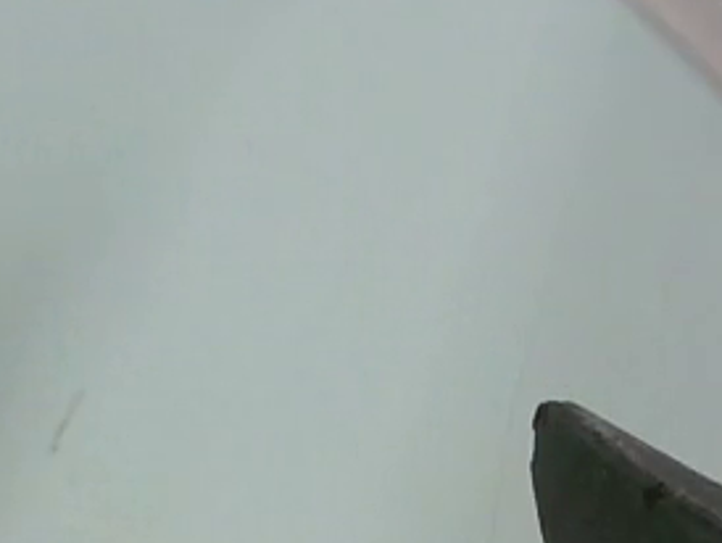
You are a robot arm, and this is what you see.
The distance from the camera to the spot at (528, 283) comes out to 0.528 m.
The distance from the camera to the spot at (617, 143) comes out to 0.599 m.
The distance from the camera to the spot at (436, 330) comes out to 0.484 m.
